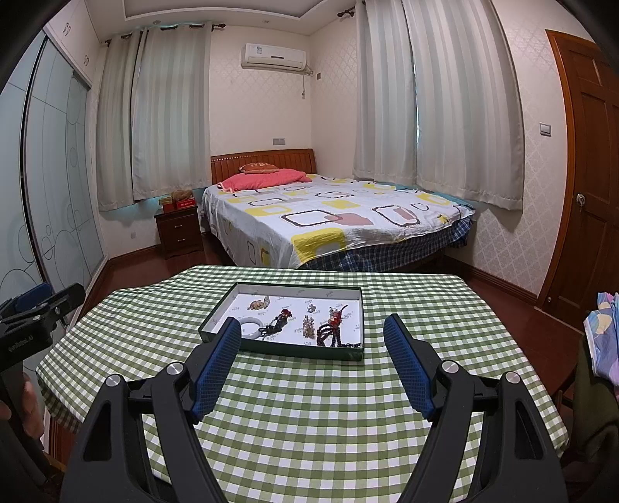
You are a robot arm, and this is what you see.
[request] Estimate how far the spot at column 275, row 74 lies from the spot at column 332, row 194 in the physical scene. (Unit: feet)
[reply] around 7.1 ft
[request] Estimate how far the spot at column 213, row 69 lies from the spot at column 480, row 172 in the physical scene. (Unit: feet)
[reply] around 9.6 ft
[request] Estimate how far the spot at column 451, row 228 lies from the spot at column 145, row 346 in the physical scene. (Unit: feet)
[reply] around 5.3 ft
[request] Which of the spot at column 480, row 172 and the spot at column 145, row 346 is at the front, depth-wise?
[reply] the spot at column 145, row 346
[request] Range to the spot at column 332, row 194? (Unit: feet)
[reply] around 5.3 ft
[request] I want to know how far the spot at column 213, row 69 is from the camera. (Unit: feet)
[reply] around 6.4 ft
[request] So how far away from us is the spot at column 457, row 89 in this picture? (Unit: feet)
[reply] around 3.7 ft
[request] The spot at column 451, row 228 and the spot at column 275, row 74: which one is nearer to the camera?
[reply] the spot at column 451, row 228
